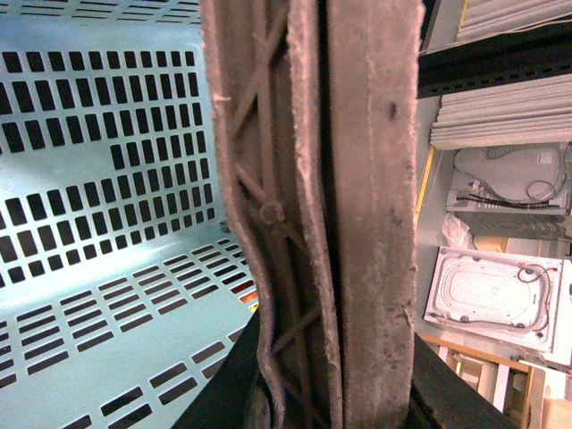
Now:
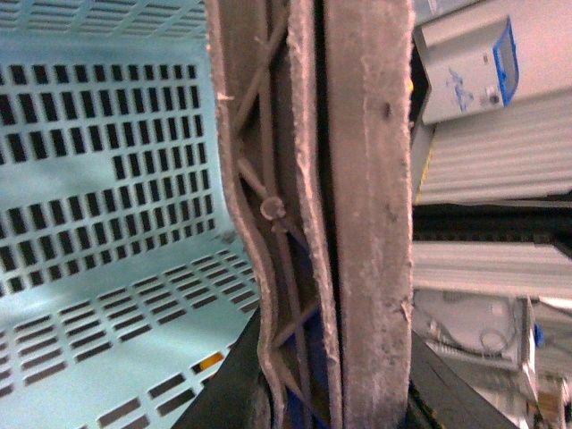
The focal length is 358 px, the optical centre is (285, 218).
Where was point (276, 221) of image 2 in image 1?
moved
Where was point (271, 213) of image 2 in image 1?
moved
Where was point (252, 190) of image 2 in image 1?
moved
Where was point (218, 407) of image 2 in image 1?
on the gripper
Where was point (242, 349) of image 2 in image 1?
on the gripper
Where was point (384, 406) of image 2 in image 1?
on the gripper
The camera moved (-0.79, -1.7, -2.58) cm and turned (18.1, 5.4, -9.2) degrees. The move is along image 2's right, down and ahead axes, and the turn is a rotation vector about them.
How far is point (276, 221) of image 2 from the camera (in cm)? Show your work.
In image 1: it moved, so can't triangulate
Estimated depth ≈ 7.6 cm
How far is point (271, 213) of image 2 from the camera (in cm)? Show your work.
In image 1: it moved, so can't triangulate
Estimated depth ≈ 7.5 cm
